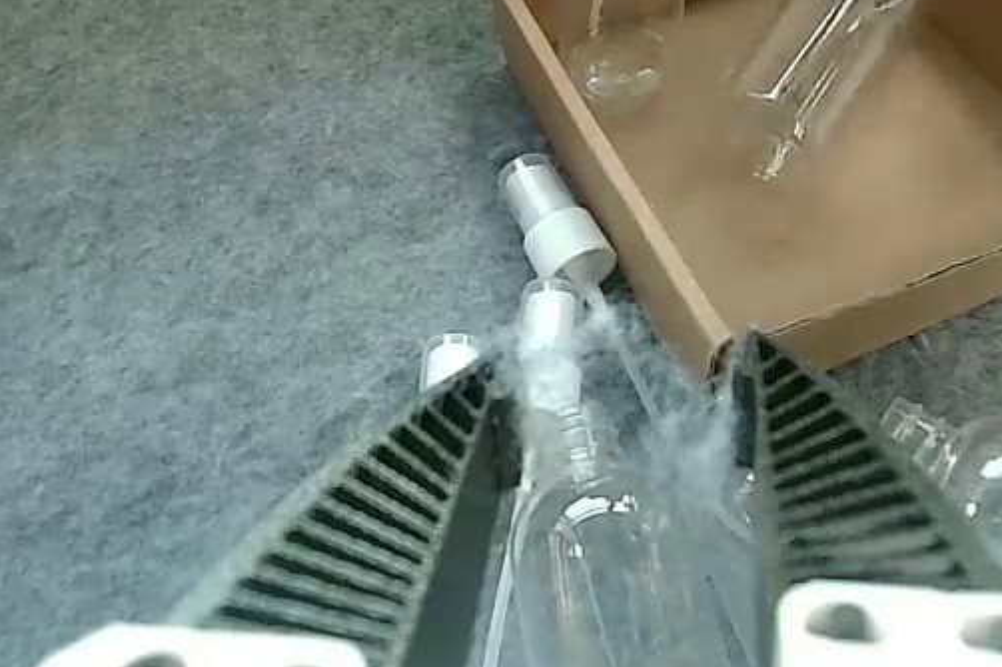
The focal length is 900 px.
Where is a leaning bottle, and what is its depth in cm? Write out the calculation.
Location: (841, 30)
Endpoints: (789, 4), (879, 65)
Apparent size = √((879 - 789)² + (65 - 4)²) = 109 px
Real size ≈ 3.8 cm
Distance from the camera = focal length × real size / apparent size = 900 × 3.8 / 109 = 31.4 cm
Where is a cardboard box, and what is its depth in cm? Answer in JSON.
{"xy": [971, 276], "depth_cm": 22.6}
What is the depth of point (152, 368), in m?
0.252
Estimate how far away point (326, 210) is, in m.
0.281
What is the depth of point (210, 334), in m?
0.258
